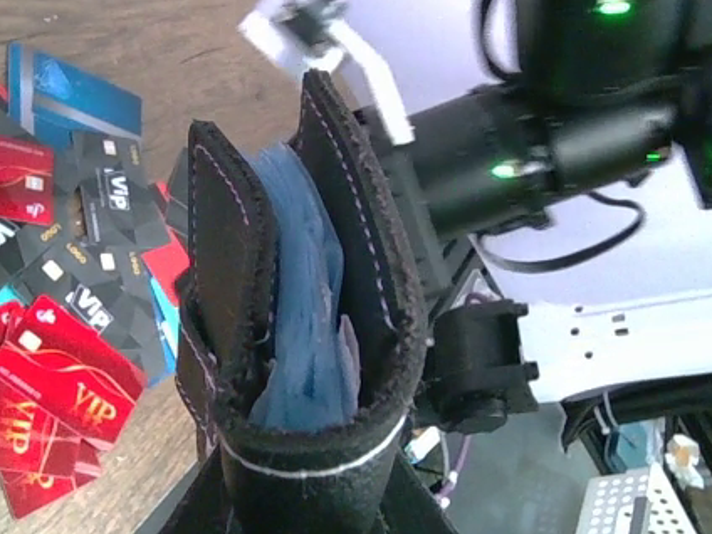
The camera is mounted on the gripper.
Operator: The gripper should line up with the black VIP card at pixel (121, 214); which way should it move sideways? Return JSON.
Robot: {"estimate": "left"}
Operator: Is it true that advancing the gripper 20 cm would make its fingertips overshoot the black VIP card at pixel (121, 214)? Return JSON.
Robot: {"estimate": false}
